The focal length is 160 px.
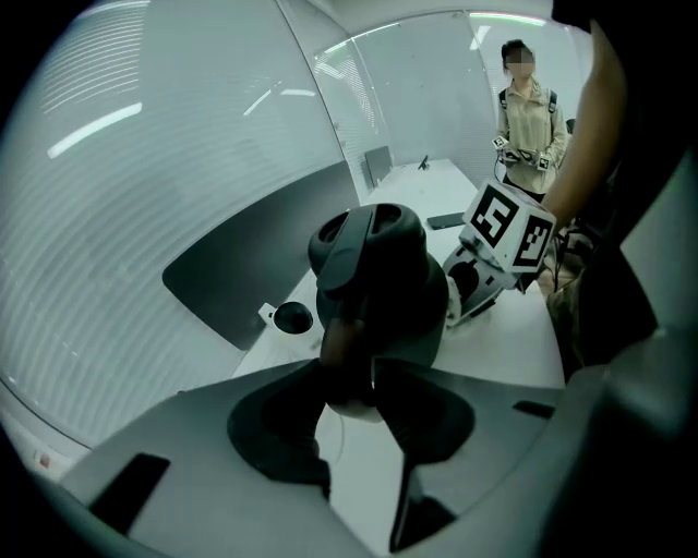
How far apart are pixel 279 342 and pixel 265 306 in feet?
0.306

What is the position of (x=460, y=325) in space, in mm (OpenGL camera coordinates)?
(183, -76, -235)

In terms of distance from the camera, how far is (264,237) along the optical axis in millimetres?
368

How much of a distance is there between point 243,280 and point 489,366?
0.476m

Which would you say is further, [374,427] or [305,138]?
[305,138]

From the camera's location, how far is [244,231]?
32.1 centimetres

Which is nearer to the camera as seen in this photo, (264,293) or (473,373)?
(473,373)

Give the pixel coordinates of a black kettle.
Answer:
(382, 288)

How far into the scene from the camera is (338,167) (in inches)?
25.06

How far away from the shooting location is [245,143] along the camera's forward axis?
0.319 metres

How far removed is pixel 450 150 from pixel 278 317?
2046 mm

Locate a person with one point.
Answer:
(528,109)

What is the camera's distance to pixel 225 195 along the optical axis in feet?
1.009

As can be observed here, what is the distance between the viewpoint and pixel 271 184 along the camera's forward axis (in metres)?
0.413

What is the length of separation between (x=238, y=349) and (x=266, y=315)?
11.2 centimetres

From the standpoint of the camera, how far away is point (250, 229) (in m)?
0.333

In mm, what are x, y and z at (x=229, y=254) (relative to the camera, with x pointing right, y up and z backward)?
(-246, 51, -295)

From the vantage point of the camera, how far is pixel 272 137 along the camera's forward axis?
1.255ft

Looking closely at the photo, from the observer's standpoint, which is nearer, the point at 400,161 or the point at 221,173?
the point at 221,173
